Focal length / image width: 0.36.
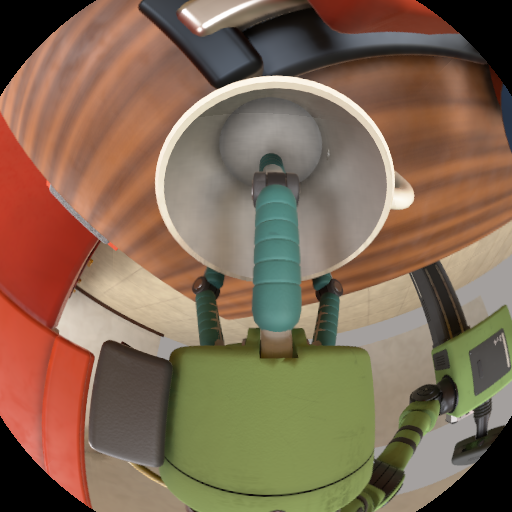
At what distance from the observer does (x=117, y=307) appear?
8.877 ft

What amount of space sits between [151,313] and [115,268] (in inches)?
51.13

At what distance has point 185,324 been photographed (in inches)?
111.78

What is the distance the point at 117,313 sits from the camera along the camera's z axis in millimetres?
2876

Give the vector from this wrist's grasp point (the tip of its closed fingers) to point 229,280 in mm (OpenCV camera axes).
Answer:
(-50, 61, 144)

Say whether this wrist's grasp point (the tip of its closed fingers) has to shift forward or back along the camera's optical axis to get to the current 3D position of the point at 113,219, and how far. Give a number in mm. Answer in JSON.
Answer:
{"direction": "forward", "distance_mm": 54}

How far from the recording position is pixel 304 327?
263.9cm

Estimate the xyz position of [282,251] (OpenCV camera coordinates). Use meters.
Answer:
(0.007, -0.001, 0.047)

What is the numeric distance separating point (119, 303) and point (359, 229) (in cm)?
355.9

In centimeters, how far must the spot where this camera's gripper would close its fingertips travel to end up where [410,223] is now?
18.8

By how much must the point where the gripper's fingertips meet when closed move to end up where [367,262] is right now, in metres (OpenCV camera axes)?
(0.150, 0.033, 0.099)

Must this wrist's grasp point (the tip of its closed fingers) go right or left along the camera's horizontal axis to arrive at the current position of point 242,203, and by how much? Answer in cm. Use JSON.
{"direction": "left", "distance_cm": 1.9}

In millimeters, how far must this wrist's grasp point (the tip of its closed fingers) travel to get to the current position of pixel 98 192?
205

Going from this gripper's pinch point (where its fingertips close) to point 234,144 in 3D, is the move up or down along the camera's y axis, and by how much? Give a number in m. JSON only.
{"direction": "up", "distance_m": 0.061}

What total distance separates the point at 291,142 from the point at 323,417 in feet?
0.49

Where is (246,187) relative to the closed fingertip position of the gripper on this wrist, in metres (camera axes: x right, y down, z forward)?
(-0.018, -0.034, 0.016)

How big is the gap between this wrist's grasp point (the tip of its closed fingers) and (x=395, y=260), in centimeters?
22.6

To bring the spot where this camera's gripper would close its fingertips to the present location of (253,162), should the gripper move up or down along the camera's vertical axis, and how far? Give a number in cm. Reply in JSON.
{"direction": "up", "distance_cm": 5.1}

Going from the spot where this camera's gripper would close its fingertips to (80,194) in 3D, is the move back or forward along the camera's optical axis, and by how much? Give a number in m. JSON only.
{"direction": "forward", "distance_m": 0.019}

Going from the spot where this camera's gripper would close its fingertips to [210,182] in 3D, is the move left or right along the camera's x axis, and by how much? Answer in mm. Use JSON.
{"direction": "left", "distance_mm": 38}
